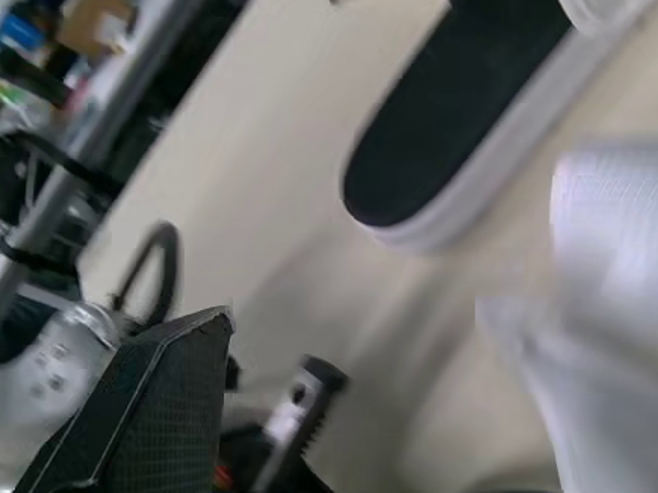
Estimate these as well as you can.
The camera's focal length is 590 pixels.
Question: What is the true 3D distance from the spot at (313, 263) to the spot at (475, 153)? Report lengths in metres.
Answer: 0.121

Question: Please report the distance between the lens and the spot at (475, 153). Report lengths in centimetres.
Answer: 21.9

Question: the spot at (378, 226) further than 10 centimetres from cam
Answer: yep

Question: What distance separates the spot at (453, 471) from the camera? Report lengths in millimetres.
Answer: 188

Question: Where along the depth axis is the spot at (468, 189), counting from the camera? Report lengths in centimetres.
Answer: 22.0

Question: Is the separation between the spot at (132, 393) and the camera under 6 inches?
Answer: yep

